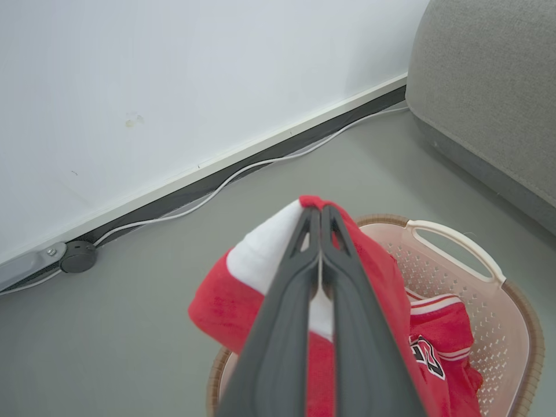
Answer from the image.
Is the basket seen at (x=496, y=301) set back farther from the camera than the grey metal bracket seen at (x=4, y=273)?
No

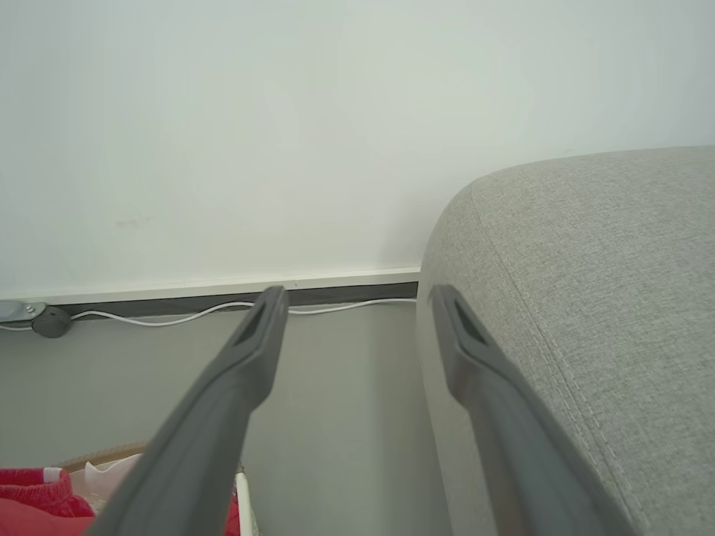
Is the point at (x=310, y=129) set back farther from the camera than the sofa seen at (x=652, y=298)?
Yes

